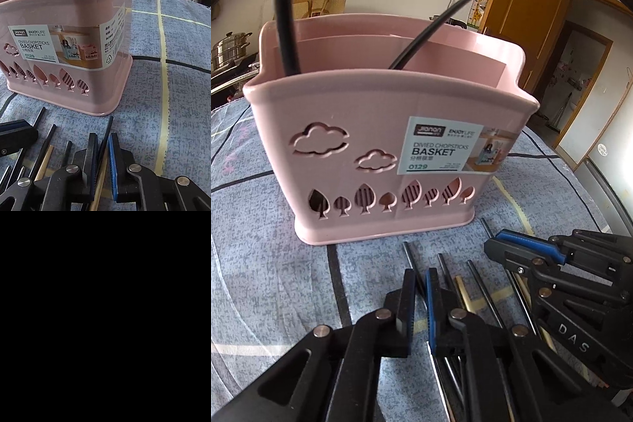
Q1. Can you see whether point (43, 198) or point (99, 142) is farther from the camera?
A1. point (99, 142)

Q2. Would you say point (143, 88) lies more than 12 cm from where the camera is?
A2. yes

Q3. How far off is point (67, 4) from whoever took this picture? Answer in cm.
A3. 6.3

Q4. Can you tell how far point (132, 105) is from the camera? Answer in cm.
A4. 14.4

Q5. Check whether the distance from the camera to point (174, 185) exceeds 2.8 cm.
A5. yes

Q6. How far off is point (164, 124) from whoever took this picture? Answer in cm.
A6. 13.0

